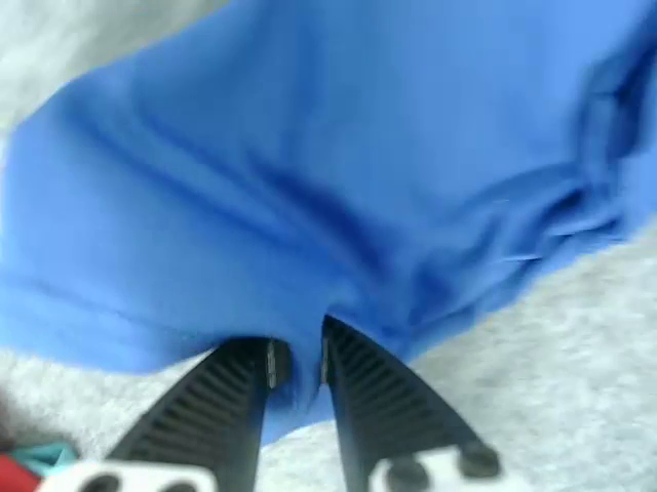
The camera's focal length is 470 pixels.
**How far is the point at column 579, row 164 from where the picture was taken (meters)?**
0.14 meters

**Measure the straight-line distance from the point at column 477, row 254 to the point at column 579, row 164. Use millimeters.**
40 millimeters

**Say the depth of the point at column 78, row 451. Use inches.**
9 inches

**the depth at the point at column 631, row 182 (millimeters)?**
140 millimeters

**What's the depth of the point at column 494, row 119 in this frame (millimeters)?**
139 millimeters

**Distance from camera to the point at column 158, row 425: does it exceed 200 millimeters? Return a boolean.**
False

